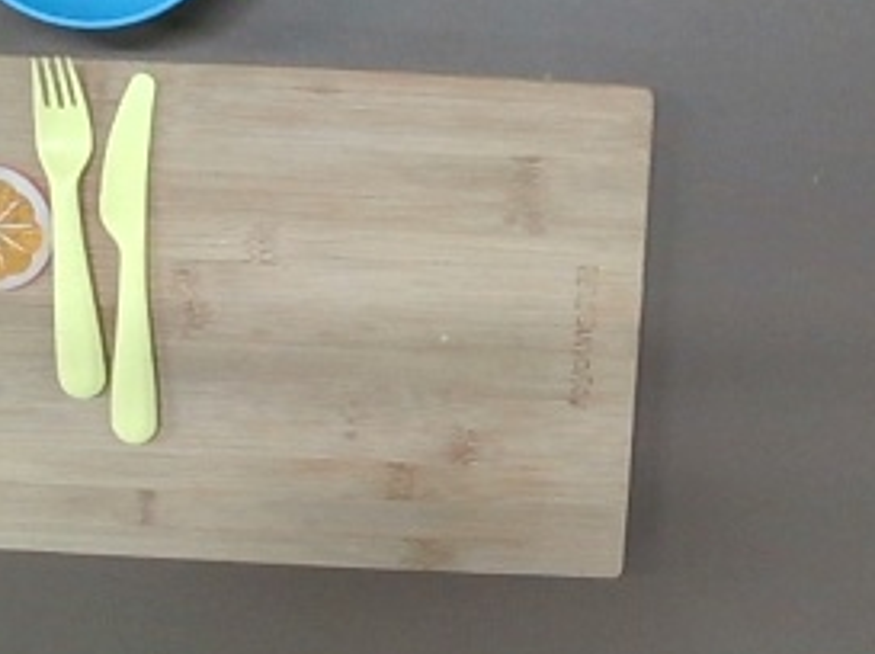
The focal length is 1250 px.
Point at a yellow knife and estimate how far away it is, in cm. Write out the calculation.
Location: (123, 200)
Edge pixels: (127, 88), (131, 440)
Size in the image = √((131 - 127)² + (440 - 88)²) = 352 px
Physical size ≈ 16.6 cm
Depth = focal length · physical size / size in the image = 1250 · 16.6 / 352 = 58.9 cm
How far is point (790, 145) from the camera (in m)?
0.589
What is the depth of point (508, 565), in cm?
60.7
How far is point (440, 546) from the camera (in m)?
0.605
